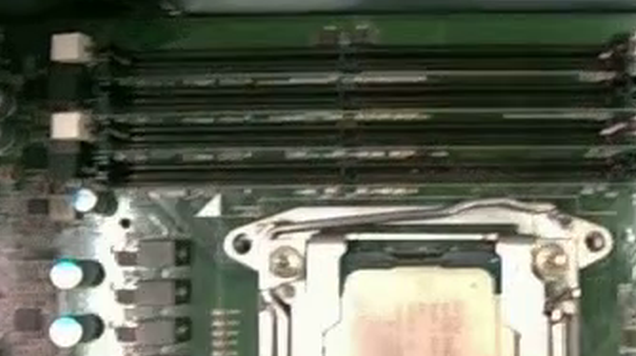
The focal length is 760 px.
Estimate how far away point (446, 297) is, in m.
0.19
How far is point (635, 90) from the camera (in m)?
0.19
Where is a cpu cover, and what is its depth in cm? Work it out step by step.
Location: (425, 227)
Endpoints: (258, 349), (578, 346)
Span in pixels = sqrt((578 - 258)**2 + (349 - 346)**2) = 320 px
True span ~ 8.3 cm
Depth = focal length * true span / span in pixels = 760 * 8.3 / 320 = 19.7 cm
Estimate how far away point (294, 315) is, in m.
0.20
